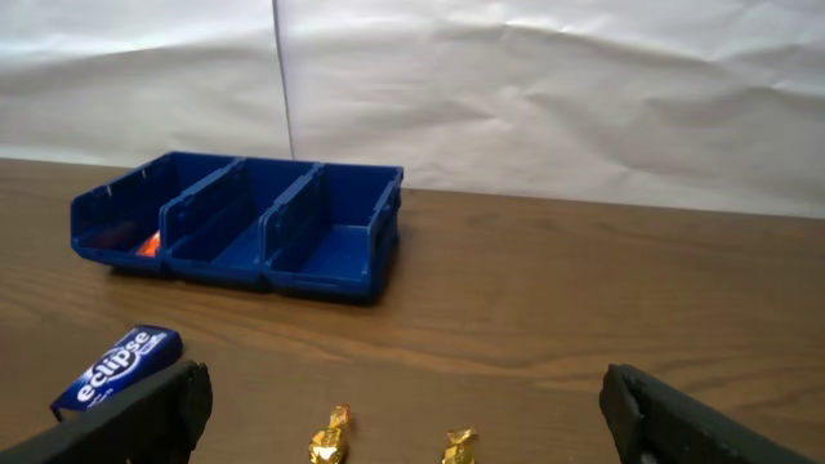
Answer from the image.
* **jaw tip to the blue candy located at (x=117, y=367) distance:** 11 inches
